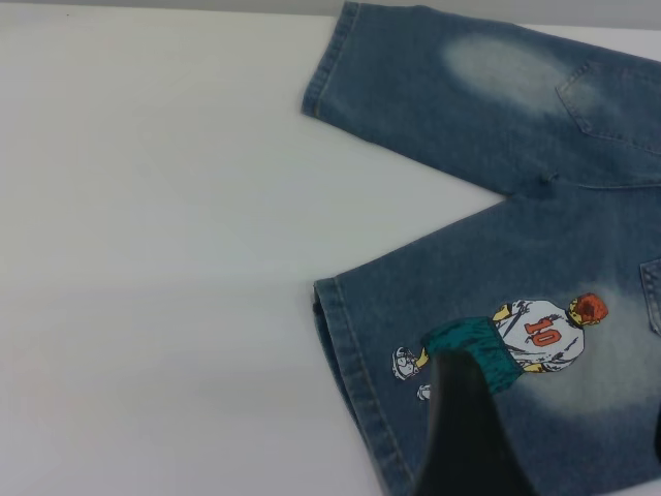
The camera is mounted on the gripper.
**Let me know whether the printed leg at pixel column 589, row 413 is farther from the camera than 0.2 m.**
Yes

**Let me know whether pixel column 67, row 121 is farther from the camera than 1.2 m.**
No

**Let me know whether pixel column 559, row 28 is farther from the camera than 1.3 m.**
No

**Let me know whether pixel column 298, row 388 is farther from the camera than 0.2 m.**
Yes

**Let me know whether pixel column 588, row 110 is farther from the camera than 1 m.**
No

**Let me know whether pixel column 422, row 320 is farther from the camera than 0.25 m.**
Yes

